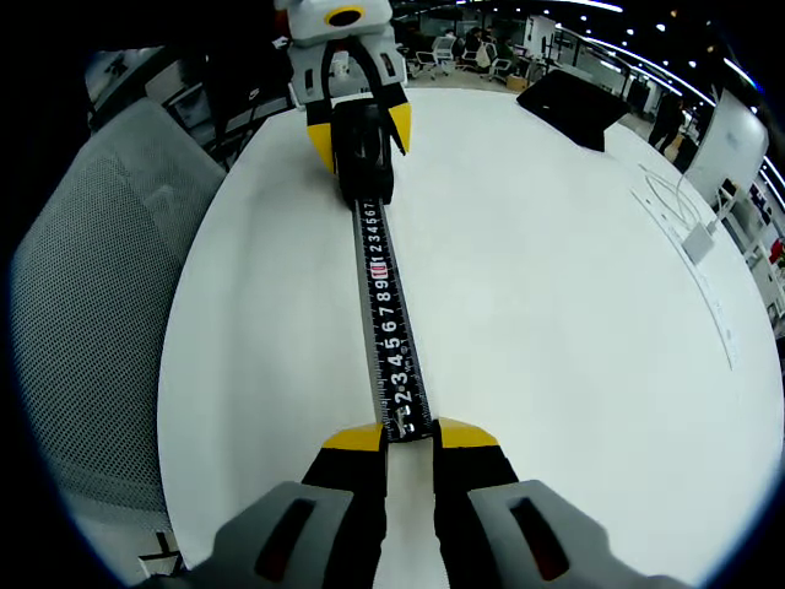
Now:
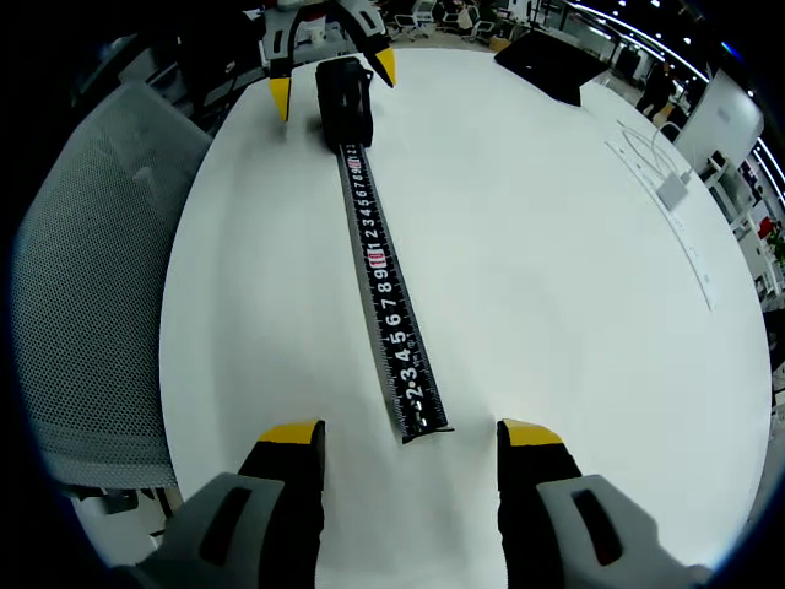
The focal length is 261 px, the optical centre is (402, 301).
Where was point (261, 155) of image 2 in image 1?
[275, 192]
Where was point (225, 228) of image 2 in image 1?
[231, 270]
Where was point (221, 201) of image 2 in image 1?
[230, 239]
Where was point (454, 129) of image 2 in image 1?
[475, 177]
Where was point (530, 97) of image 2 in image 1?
[551, 141]
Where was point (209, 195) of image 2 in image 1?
[219, 229]
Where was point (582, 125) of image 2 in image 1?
[603, 171]
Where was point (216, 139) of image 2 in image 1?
[233, 168]
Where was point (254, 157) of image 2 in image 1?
[268, 194]
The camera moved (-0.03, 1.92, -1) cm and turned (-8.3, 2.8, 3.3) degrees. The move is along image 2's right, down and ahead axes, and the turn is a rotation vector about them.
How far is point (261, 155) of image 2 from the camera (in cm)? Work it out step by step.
Match in image 1: (275, 192)
Lens distortion: too large to triangulate
Depth by eye ≈ 22.0 cm
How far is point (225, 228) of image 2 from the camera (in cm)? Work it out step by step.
Match in image 1: (231, 270)
Lens distortion: too large to triangulate
Depth by eye ≈ 18.2 cm
